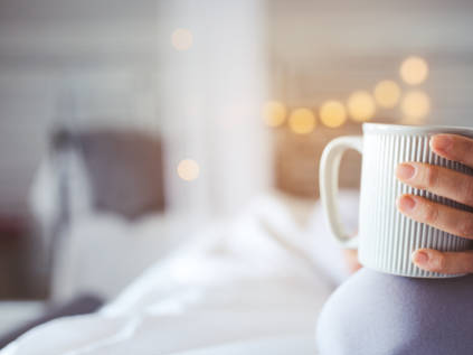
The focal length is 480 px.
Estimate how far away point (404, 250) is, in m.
0.297
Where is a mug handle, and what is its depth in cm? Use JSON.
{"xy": [333, 185], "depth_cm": 35.7}
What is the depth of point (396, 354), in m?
0.307
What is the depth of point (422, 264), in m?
0.291
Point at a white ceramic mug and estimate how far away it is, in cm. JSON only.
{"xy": [385, 190], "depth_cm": 29.5}
